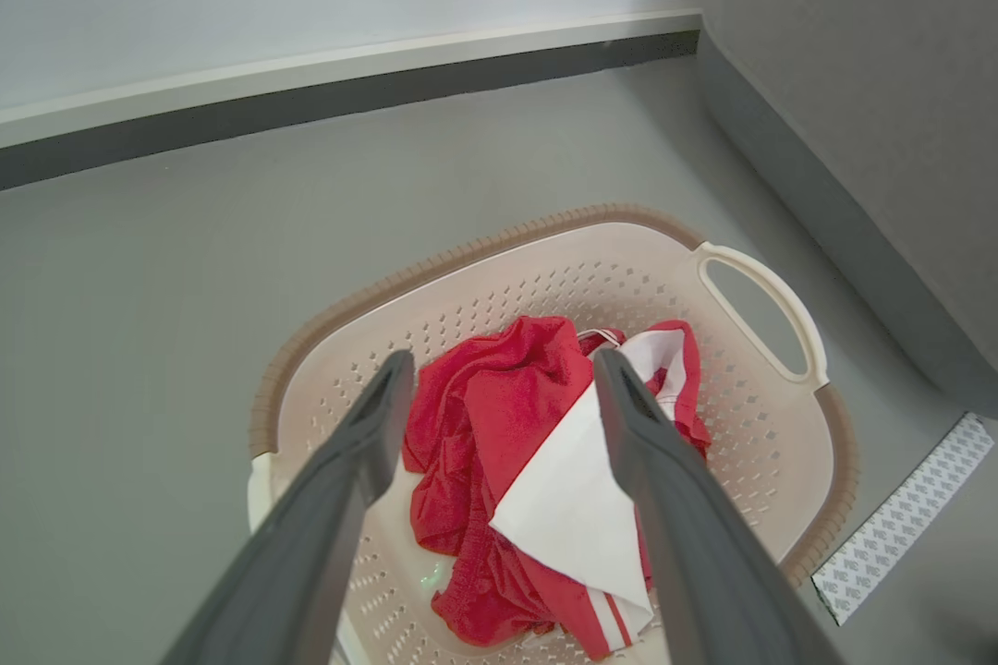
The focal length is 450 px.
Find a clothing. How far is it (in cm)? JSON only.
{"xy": [504, 391], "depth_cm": 29.1}
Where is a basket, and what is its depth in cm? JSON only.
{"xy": [602, 264], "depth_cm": 30.7}
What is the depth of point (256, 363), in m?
0.33
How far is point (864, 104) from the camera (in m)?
0.37
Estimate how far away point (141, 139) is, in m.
0.37
